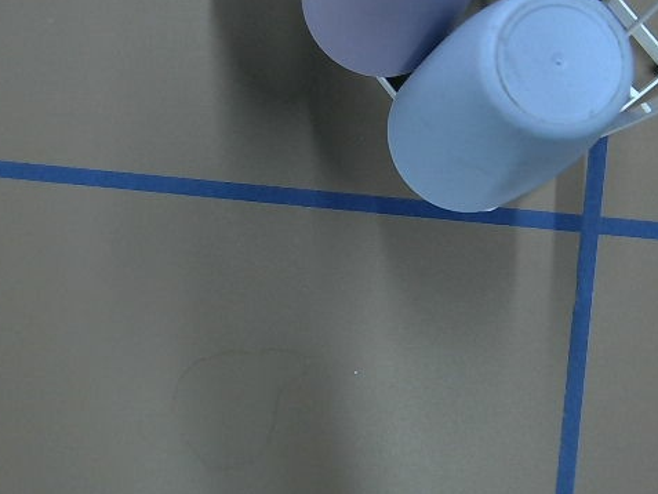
[INFO] farther target (point x=524, y=108, point x=36, y=185): point x=36, y=185
[INFO] point x=453, y=155 camera range (cm): 24
[INFO] point x=573, y=0 or point x=593, y=171 in front: point x=573, y=0
[INFO] point-to-point distance point x=36, y=185–point x=415, y=431 (cm): 27
[INFO] distance camera to point x=415, y=431 (cm): 37
